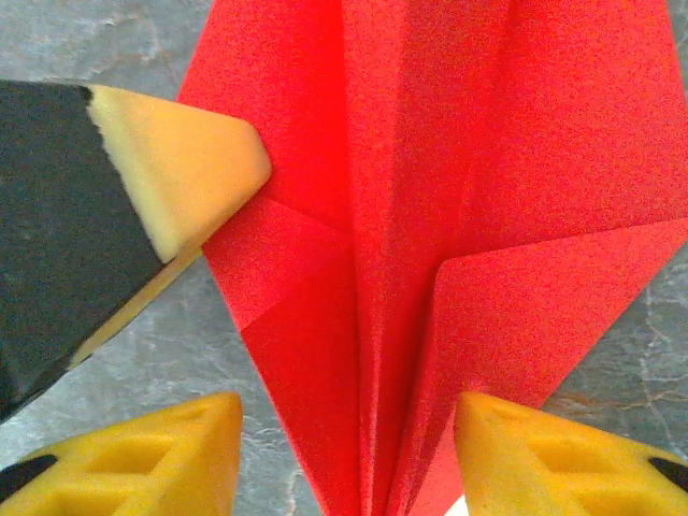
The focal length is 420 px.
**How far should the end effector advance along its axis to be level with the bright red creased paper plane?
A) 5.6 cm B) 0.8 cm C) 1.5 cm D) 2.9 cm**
D

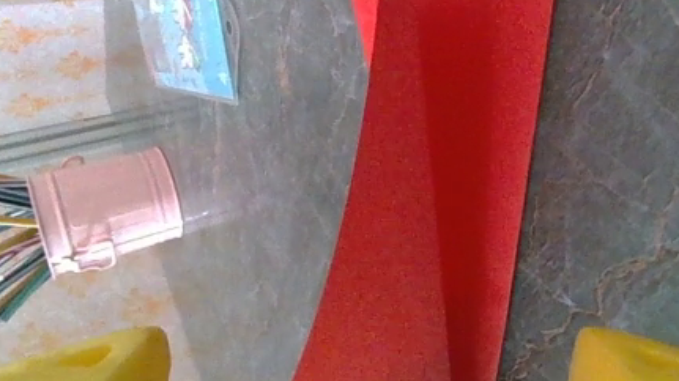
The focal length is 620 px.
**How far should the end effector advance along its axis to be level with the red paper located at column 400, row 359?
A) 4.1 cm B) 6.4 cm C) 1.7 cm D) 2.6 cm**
A

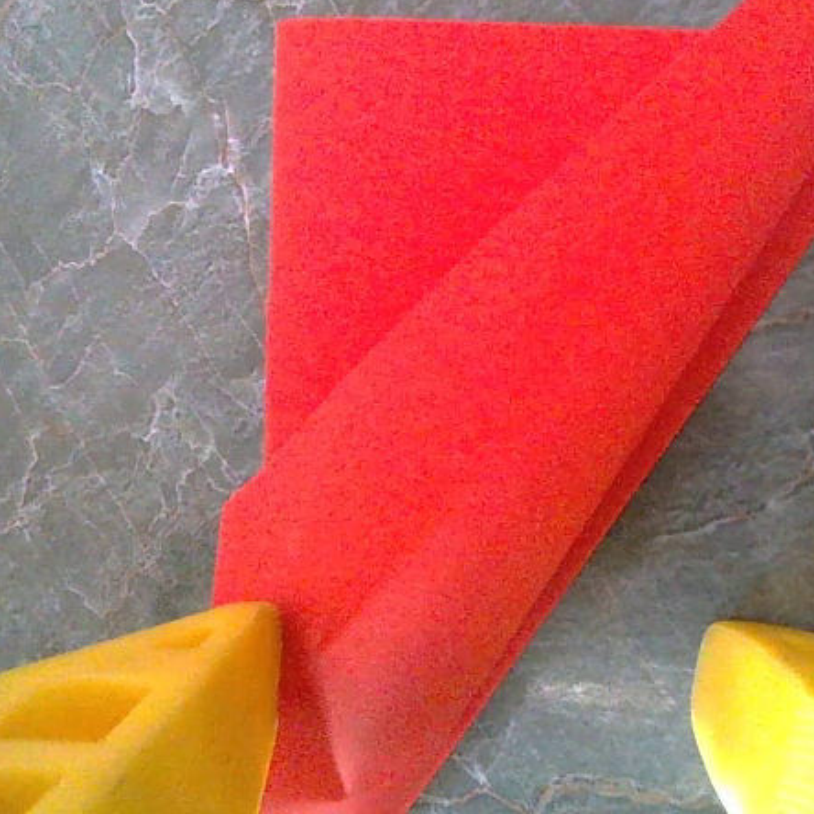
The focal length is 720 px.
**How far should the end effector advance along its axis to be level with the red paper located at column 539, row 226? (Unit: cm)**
1.2 cm

